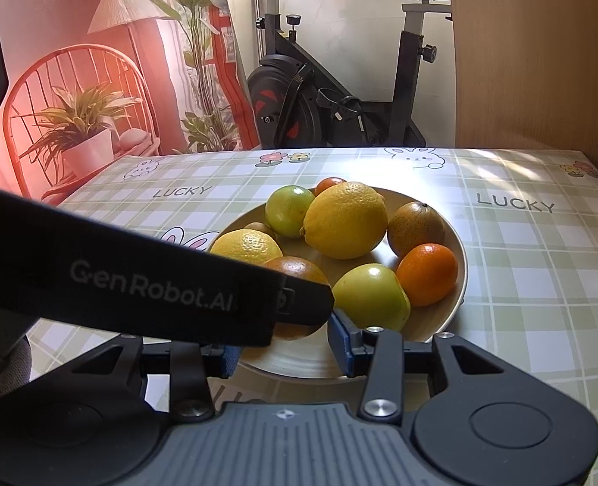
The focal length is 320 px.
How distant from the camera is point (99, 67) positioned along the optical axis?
0.585m

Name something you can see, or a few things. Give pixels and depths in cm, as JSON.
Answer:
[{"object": "tan plate", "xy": [458, 253], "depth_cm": 19.7}]

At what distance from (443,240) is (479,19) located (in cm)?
40.7

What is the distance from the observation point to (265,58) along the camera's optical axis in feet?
3.600

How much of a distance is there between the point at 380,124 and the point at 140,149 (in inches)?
28.97

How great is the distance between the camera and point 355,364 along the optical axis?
93 mm

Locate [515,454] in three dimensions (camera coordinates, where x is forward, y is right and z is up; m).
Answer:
(0.037, 0.038, -0.037)

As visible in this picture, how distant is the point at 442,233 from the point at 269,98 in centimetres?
118.3

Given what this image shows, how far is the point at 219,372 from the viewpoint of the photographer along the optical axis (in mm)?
86

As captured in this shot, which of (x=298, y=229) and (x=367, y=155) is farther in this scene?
(x=367, y=155)

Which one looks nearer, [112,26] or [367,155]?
[367,155]

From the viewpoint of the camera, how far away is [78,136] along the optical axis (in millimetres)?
598

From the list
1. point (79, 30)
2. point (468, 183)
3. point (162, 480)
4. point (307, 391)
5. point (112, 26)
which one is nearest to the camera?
point (162, 480)

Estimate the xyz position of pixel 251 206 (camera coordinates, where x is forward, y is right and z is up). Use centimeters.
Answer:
(34.3, -5.1, 3.9)

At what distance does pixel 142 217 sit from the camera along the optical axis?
370mm

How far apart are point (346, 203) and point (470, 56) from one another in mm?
412

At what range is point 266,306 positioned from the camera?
0.080 m

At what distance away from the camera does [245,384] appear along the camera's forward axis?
0.178 metres
